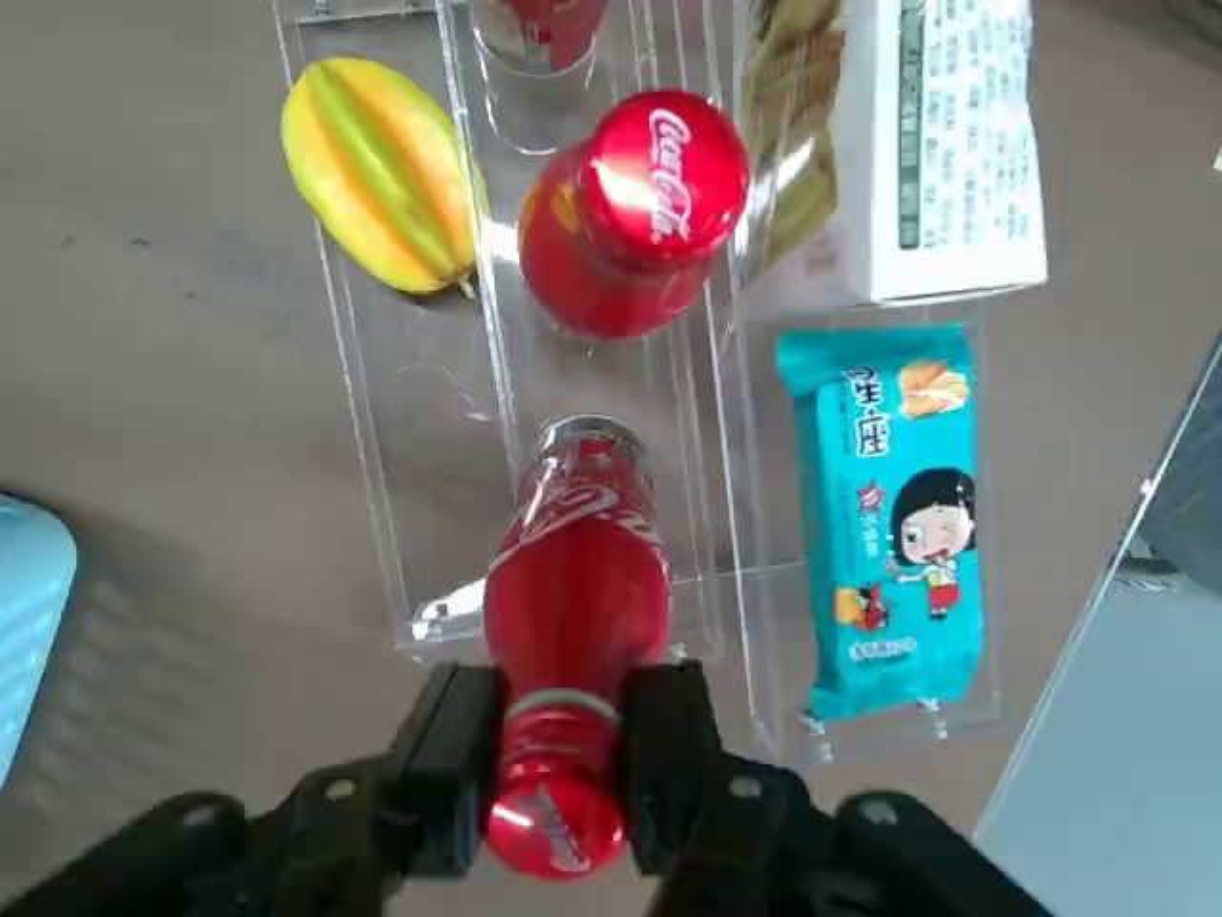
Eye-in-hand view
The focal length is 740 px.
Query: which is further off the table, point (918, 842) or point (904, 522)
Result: point (918, 842)
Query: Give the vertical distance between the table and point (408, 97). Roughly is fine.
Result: approx. 5 centimetres
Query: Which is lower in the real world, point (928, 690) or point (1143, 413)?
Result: point (1143, 413)
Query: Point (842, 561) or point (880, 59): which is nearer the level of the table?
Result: point (842, 561)
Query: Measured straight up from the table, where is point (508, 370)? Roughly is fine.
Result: approx. 0 centimetres
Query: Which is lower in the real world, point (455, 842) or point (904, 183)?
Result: point (904, 183)
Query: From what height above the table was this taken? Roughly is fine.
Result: approx. 39 centimetres
